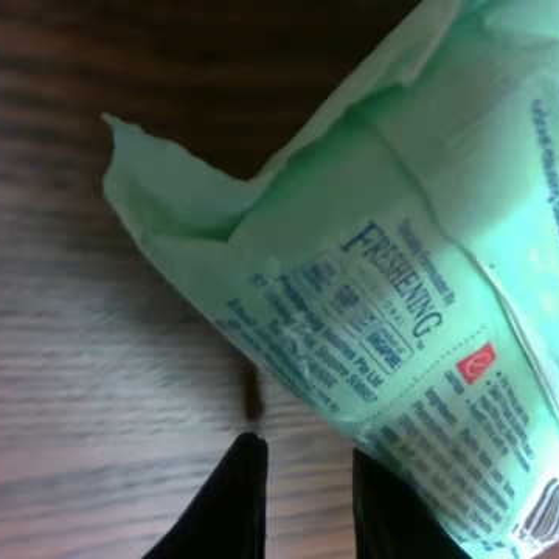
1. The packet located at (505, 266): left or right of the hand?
Right.
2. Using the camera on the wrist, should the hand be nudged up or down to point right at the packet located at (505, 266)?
Up.
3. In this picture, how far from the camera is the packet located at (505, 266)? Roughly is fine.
3 inches.
